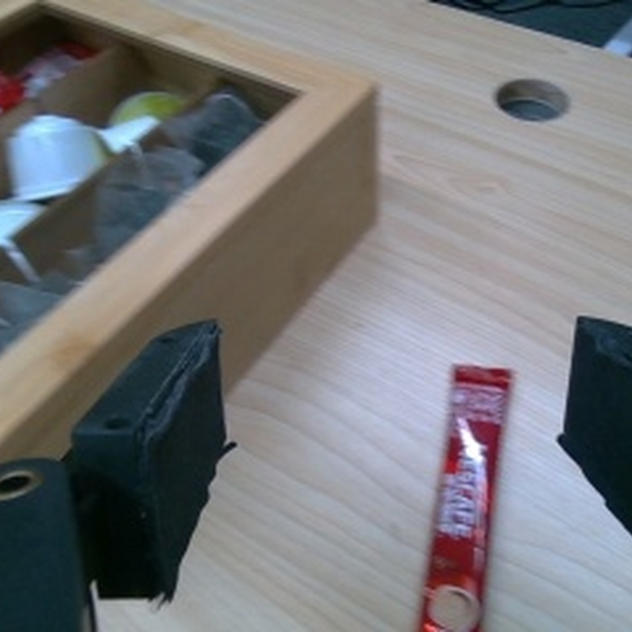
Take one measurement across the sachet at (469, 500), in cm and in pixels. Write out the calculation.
Real size ≈ 2.2 cm
Edges: (437, 496), (494, 504)
Size in the image = √((494 - 437)² + (504 - 496)²) = 58 px
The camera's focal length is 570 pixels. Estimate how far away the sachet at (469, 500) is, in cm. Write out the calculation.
Distance from the camera = focal length · real size / size in the image = 570 · 2.2 / 58 = 21.6 cm
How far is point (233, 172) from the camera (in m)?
0.225
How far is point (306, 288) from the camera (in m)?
0.285
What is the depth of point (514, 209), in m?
0.327
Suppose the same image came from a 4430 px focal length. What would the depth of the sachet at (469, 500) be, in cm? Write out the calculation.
Distance from the camera = focal length · real size / size in the image = 4430 · 2.2 / 58 = 168.0 cm
